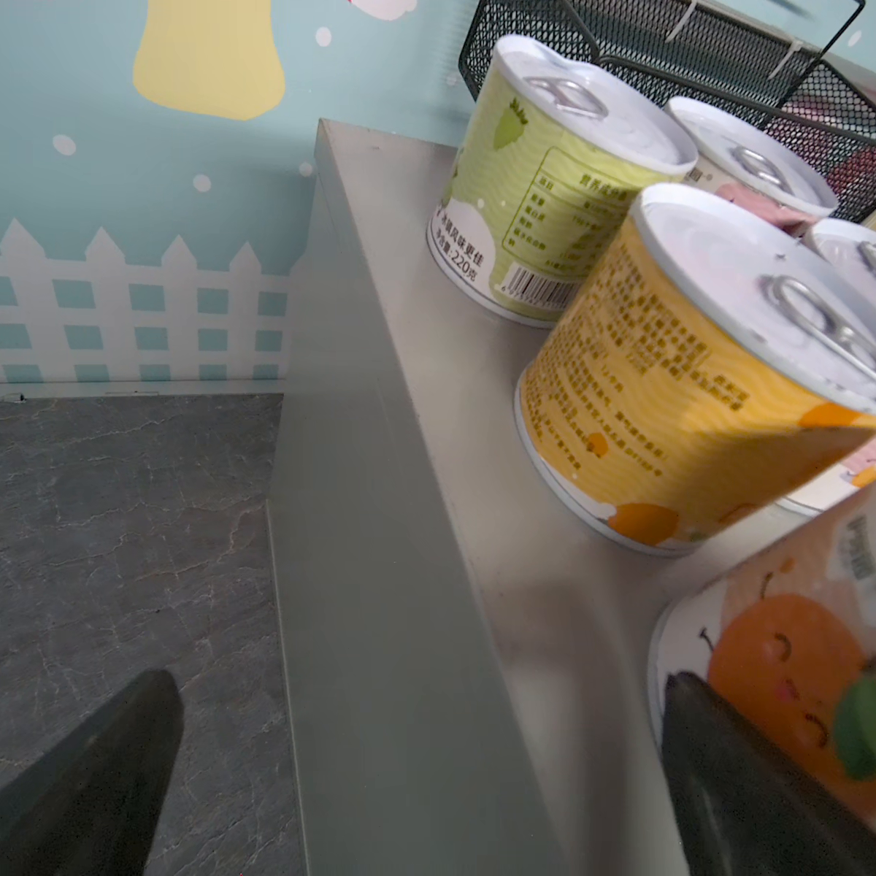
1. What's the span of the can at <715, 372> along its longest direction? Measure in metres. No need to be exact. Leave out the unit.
0.10
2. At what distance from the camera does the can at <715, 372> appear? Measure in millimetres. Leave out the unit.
100
